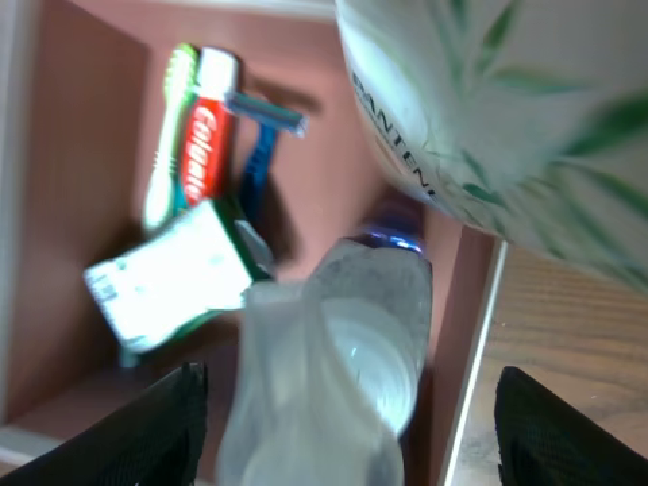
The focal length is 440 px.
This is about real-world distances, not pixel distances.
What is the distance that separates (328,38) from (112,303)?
6.57 inches

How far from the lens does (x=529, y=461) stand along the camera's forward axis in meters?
0.077

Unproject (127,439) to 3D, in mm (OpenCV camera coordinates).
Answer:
(-29, 29, 66)

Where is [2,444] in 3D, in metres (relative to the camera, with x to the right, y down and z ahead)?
(-0.133, 0.084, 0.188)

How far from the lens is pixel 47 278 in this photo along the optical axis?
21.1 cm

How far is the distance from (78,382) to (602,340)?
0.282 metres

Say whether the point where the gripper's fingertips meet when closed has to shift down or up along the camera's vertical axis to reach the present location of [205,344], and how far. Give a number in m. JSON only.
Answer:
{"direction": "down", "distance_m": 0.026}

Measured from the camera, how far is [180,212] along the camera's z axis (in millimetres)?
241

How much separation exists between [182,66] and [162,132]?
3.6cm

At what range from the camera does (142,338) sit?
0.764 feet

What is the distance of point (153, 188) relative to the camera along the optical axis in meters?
0.245

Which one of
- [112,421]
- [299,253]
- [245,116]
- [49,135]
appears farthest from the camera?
[299,253]

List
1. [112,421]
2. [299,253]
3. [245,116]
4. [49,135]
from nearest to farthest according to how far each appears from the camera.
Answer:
[112,421], [49,135], [245,116], [299,253]

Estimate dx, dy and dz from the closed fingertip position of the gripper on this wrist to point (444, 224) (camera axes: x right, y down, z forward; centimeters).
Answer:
(5.9, -4.4, 13.6)

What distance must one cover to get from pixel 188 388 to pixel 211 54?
0.185 metres

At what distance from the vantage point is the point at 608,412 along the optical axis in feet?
0.741

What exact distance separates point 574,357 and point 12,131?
11.04 inches

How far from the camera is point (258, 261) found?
215mm

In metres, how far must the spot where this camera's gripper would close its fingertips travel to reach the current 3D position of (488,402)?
0.175

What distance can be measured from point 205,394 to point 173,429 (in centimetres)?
1.9

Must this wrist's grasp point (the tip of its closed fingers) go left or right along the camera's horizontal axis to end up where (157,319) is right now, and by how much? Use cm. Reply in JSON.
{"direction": "left", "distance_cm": 8.9}

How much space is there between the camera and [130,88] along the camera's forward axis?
23.7cm

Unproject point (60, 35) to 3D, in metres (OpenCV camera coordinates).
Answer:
(-0.108, -0.085, 0.184)

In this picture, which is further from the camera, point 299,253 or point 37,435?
point 299,253

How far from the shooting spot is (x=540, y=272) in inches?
8.84

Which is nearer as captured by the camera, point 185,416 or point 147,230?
point 185,416

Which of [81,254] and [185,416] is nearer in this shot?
[185,416]
